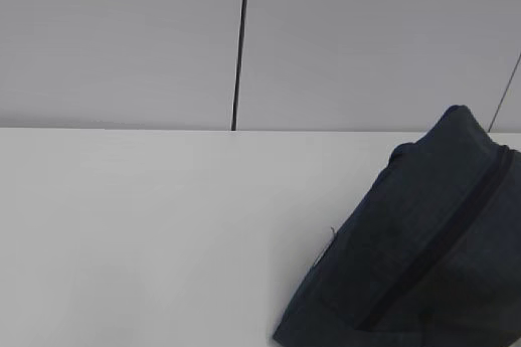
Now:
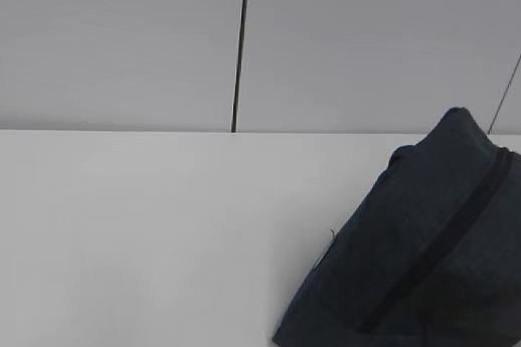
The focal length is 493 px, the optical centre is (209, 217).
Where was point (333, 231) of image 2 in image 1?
[333, 229]
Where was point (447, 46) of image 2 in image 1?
[447, 45]
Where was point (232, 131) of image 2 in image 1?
[233, 129]
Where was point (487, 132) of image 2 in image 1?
[487, 130]
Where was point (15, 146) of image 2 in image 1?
[15, 145]
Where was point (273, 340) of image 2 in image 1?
[273, 338]
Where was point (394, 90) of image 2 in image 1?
[394, 88]
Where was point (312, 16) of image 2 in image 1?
[312, 14]
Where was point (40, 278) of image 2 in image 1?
[40, 276]
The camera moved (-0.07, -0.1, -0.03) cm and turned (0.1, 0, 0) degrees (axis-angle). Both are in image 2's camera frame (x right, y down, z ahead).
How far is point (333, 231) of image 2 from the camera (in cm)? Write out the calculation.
Same point in image 1: (333, 229)
Lens distortion: small
Corrected for the turn = (333, 229) rotated by (-0.1, 0, 0) degrees = (333, 230)
Disparity in y = 230 - 231 = -1 px, too small to triangulate
Depth by eye ≈ 59.6 cm
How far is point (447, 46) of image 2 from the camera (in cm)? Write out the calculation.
Same point in image 1: (447, 45)
Lens distortion: small
Corrected for the turn = (447, 45) rotated by (-0.1, 0, 0) degrees = (447, 46)
Disparity in x = 447 - 447 = 0 px, too small to triangulate
Depth by eye ≈ 72.4 cm
